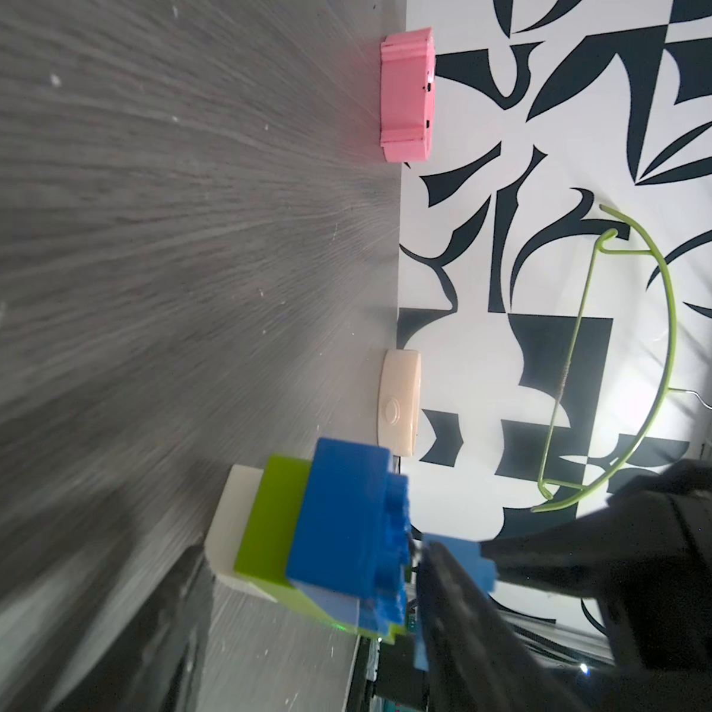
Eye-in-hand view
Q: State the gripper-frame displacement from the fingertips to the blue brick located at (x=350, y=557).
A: Right 10 mm, up 3 mm, back 0 mm
